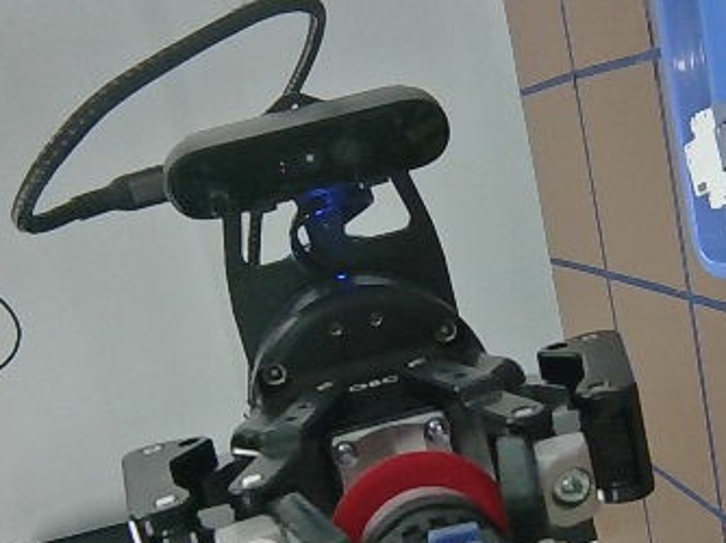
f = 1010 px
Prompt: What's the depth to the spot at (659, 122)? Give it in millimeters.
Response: That's 971 mm.

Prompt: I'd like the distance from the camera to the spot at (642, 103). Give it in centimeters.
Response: The camera is 99.7 cm from the spot at (642, 103).

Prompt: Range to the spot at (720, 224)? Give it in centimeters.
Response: The depth is 87.1 cm.

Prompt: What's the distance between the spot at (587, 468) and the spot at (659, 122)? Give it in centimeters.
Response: It's about 80.9 cm.

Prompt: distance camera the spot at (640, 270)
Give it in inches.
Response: 43.2 in from the camera.

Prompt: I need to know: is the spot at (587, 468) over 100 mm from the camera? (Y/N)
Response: Y.

